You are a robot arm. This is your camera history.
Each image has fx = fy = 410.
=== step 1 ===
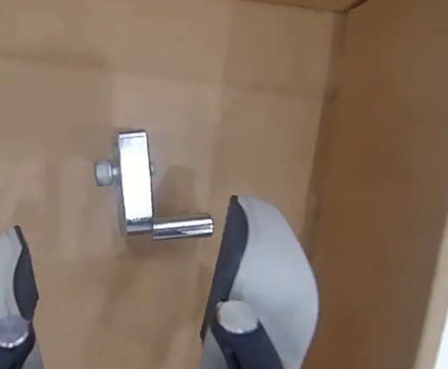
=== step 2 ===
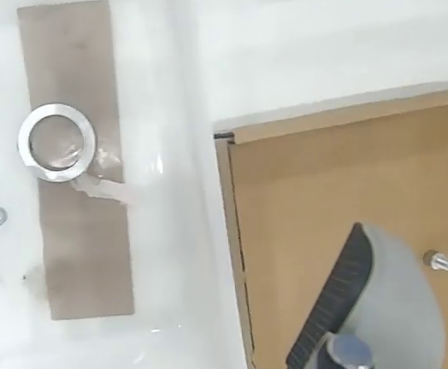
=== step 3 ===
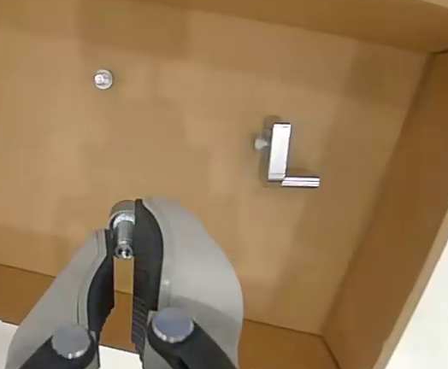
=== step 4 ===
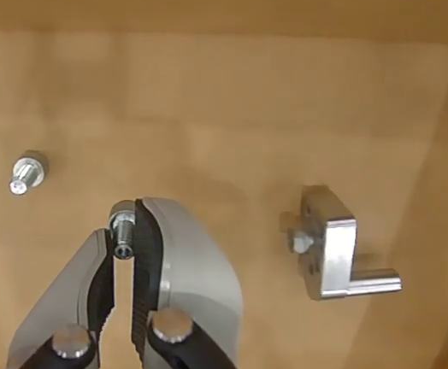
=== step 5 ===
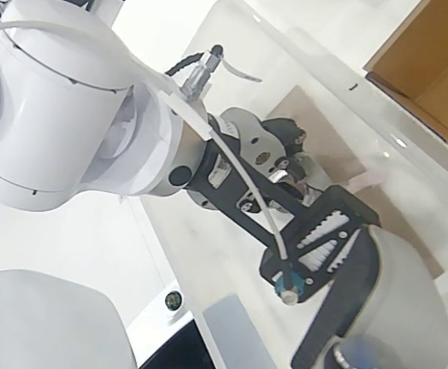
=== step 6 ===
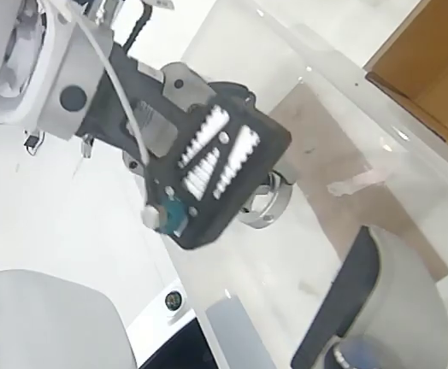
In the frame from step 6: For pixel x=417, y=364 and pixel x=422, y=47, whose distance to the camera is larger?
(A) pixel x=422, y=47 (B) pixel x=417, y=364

(A)

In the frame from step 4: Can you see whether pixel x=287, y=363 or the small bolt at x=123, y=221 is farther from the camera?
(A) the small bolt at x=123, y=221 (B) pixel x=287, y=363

(B)

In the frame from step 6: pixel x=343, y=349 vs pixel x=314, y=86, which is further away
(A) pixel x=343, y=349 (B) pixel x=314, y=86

(B)

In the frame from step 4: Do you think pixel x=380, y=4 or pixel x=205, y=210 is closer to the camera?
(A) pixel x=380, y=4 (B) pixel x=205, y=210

(A)

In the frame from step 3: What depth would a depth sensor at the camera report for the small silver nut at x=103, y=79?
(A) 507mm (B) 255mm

(B)

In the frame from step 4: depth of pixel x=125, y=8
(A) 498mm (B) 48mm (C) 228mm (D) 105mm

(D)

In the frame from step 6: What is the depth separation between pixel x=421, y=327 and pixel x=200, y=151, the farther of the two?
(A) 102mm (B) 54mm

(A)

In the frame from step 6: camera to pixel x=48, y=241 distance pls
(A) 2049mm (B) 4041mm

(A)

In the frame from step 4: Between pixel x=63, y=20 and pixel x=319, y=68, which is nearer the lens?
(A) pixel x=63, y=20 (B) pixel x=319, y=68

(A)

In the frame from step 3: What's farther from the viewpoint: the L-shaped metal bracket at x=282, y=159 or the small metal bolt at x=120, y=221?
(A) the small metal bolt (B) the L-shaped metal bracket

(B)

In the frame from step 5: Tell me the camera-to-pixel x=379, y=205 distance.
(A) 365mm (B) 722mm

(A)

